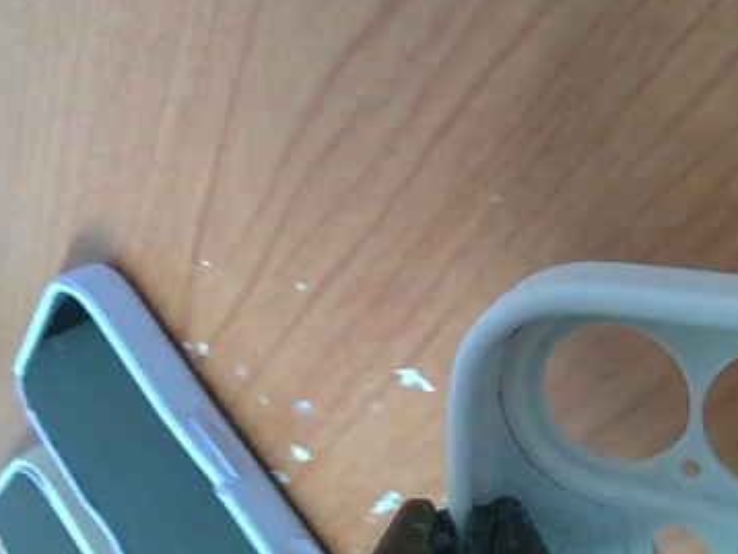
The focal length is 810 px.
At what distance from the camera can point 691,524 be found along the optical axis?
0.294 ft

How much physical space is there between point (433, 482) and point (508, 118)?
0.246 feet

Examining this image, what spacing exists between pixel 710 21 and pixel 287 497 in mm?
142

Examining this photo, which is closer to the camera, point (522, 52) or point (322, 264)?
point (522, 52)

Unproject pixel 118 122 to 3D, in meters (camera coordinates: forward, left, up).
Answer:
(0.179, 0.053, 0.033)

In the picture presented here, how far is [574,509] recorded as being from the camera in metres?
0.093

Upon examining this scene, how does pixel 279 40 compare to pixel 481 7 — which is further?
pixel 279 40

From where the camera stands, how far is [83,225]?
8.12 inches

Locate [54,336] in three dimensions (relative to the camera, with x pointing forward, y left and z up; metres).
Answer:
(0.215, 0.080, -0.015)

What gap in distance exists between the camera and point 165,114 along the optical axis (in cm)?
16.7

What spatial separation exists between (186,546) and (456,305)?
114 mm

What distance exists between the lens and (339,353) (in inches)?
6.26

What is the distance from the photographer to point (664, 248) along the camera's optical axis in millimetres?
105

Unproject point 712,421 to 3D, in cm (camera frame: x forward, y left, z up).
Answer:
(10.7, -4.7, -2.0)

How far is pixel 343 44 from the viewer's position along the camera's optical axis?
129mm

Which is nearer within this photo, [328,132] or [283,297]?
[328,132]

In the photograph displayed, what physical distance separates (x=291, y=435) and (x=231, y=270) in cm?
3.9

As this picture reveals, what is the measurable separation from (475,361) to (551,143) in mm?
41

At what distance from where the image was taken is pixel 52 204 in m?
0.212

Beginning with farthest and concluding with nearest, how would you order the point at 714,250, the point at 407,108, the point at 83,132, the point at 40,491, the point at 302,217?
the point at 40,491
the point at 83,132
the point at 302,217
the point at 407,108
the point at 714,250

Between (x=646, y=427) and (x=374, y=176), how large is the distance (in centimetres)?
5.9

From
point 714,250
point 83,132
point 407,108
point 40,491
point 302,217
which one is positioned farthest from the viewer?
point 40,491

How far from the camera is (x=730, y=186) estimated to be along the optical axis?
96mm
